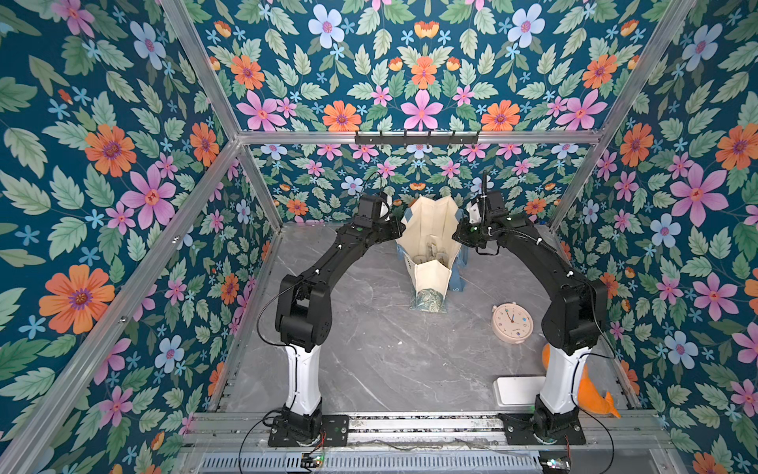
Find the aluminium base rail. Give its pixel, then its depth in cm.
(212, 442), 75.1 cm
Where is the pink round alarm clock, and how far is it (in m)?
(512, 322), 0.922 m
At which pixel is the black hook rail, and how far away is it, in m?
(396, 140), 0.939 m
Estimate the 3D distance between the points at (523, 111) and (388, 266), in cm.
68.2
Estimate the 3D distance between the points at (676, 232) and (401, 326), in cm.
77.4
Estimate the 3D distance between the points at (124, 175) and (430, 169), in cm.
83.8
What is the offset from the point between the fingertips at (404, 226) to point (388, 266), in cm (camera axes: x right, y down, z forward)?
-5.9, 13.9, 14.8
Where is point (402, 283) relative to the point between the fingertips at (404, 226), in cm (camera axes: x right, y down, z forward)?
-0.5, 19.6, 10.5
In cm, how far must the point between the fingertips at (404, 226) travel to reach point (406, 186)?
24.8
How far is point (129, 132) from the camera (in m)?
0.603
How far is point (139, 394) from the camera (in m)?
0.634
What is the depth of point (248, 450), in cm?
73.1
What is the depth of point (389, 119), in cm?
91.9
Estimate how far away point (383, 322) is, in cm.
95.8
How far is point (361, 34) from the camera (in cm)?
73.6
